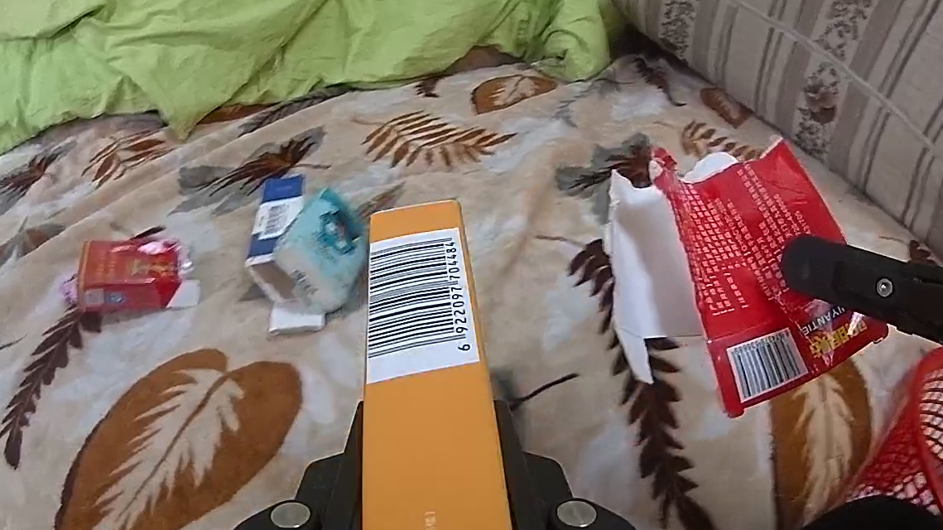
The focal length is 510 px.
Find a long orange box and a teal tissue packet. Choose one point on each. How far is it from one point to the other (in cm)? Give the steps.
Long orange box: at (425, 397), depth ≈ 9.0 cm
Teal tissue packet: at (321, 248), depth ≈ 30.2 cm
Gap across the image ≈ 7.9 cm
Depth gap = 30.2 - 9.0 = 21.2 cm
Total distance = √(gap across the image² + depth gap²) = √(7.9² + 21.2²) = 22.6 cm
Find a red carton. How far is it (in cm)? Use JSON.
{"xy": [739, 264], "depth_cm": 14.4}
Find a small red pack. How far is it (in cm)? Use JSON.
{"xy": [127, 277], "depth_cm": 29.5}
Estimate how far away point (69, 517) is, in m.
0.186
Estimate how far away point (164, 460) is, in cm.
22.1
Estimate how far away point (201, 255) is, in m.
0.359
